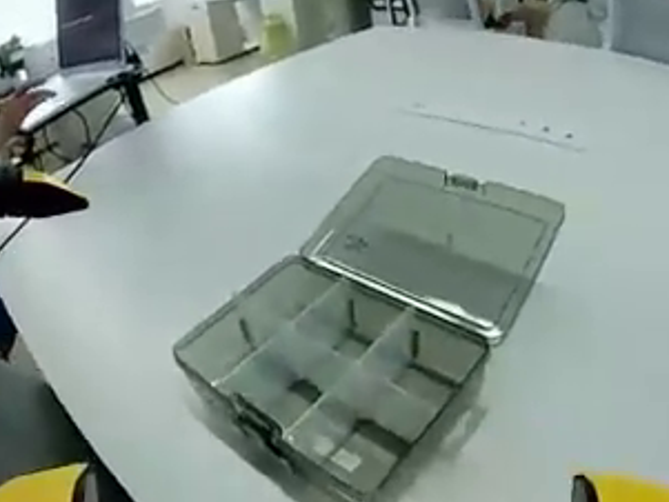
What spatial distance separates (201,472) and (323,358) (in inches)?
4.45

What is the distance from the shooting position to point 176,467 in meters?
0.26

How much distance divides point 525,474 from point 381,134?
48.3 cm

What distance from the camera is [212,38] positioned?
4.29 meters

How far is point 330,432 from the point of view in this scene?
26.0cm

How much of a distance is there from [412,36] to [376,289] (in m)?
1.04

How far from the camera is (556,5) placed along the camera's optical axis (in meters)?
2.17

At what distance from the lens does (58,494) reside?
0.273 ft

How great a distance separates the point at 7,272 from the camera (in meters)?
0.48

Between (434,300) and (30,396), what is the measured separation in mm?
318

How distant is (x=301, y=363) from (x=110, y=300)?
22.2cm

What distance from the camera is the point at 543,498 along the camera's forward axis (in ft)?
0.70

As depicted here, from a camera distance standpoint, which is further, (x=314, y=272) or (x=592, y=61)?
(x=592, y=61)

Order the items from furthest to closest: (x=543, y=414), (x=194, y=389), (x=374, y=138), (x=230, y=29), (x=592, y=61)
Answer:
(x=230, y=29)
(x=592, y=61)
(x=374, y=138)
(x=194, y=389)
(x=543, y=414)

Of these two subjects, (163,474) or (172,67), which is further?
(172,67)

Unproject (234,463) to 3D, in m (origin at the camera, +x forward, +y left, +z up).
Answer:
(0.261, 0.060, -0.130)

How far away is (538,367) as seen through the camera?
0.934 feet

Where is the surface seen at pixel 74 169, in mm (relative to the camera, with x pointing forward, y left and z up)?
(705, 442, 143)

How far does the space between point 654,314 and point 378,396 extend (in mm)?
225

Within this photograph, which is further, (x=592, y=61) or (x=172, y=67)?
(x=172, y=67)

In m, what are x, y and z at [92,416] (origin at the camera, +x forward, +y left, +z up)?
(0.299, 0.179, -0.122)

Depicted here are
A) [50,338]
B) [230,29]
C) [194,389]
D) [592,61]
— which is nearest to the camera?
[194,389]

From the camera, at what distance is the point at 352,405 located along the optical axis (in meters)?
0.26
